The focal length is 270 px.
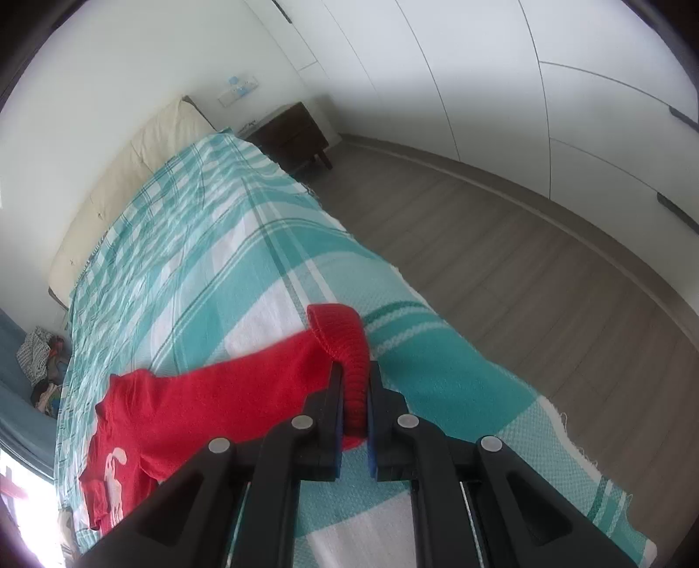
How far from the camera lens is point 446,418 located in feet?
0.413

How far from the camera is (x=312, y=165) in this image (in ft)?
5.041

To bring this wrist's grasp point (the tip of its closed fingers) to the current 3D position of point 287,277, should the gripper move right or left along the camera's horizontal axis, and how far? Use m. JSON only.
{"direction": "left", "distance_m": 0.055}

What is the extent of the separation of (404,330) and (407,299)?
3.1 cm

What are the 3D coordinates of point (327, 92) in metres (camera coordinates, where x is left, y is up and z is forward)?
(0.155, 1.246, 1.252)

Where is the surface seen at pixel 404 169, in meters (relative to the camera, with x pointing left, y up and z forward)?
(-0.243, 0.628, 1.161)

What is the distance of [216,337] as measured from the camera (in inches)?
9.35

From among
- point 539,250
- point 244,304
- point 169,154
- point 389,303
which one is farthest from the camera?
point 169,154

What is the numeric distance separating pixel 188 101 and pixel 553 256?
1.870 metres

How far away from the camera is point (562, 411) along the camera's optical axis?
43.0 cm

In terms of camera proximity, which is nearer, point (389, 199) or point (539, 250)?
point (539, 250)

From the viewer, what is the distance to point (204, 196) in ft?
2.218

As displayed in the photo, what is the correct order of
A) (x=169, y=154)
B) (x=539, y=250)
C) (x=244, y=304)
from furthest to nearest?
(x=169, y=154) → (x=539, y=250) → (x=244, y=304)

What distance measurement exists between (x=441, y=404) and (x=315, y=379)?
0.074m

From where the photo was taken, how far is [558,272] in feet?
1.948

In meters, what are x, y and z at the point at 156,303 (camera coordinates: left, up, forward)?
(0.367, -0.004, 0.405)

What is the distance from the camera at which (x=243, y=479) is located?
6.1 centimetres

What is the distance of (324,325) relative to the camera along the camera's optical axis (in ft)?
0.491

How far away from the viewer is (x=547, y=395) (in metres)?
0.469

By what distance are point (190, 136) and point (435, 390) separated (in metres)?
1.636

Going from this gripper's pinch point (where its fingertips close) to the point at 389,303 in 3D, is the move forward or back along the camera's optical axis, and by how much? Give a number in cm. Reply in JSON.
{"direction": "forward", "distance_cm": 5.1}

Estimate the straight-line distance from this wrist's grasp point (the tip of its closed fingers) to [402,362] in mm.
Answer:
34

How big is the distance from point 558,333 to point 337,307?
2.090 ft

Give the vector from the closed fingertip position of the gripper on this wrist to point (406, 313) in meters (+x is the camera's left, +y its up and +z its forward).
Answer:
(-0.033, 0.028, 0.045)

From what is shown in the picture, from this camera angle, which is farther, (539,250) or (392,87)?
(392,87)

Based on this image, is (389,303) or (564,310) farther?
(564,310)

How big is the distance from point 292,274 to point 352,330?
0.099 m
